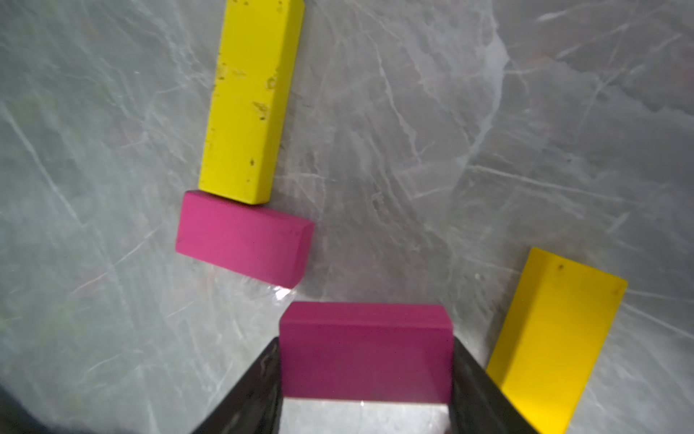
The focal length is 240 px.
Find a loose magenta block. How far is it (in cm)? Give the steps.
Position in the image: (243, 238)
Edge pixels: (233, 271), (252, 205)
Apparent size = √((252 − 233)² + (271 − 205)²) = 69 px
Physical size ≈ 3.0 cm
Distance from the camera = focal length × physical size ÷ apparent size = 240 × 3.0 ÷ 69 = 10.4 cm
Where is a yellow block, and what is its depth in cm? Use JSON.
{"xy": [556, 338], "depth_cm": 9.7}
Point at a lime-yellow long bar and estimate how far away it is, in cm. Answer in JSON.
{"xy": [248, 102], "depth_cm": 10.6}
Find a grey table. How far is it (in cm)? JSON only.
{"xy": [431, 150], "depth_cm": 11.1}
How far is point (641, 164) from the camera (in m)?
0.101
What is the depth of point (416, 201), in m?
0.114
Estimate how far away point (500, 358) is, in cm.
10.7
